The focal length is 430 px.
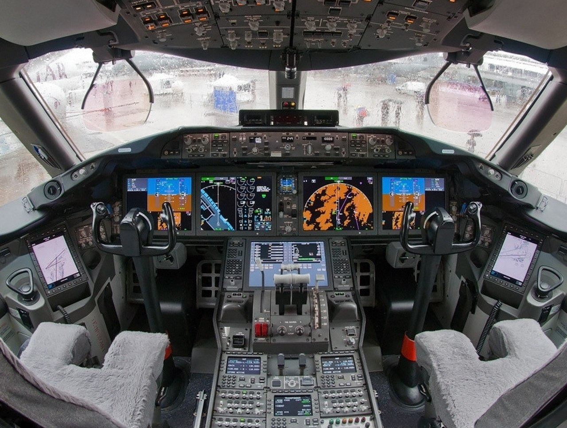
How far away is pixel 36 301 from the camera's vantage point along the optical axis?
8.55 ft

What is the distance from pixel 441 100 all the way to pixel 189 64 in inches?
76.9

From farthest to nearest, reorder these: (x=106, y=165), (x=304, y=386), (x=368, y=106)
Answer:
(x=368, y=106) > (x=106, y=165) > (x=304, y=386)

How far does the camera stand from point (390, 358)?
10.3 feet

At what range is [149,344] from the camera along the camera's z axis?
5.64 feet

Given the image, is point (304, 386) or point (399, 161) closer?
point (304, 386)

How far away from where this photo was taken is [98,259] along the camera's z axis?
3117mm

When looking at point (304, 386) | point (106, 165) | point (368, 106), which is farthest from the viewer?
point (368, 106)

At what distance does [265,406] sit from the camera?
2266 millimetres

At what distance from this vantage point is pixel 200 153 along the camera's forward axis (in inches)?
116

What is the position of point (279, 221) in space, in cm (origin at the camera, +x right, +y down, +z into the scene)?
(-3, 5, 317)

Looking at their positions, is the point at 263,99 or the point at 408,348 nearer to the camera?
the point at 408,348

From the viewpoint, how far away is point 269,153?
9.77 ft

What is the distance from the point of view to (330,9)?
2.09 meters

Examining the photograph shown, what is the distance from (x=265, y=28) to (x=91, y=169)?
55.8 inches

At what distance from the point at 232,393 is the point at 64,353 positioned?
1.01 m

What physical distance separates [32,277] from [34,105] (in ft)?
3.88

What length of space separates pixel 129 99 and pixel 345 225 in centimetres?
188

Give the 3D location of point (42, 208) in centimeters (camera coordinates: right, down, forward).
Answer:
(-151, -4, 272)

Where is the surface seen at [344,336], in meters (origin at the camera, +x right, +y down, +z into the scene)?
(0.38, 0.77, 2.70)

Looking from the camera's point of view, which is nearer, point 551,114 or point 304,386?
point 304,386

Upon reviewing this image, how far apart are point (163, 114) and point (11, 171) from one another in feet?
3.84

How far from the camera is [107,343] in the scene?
10.1 ft
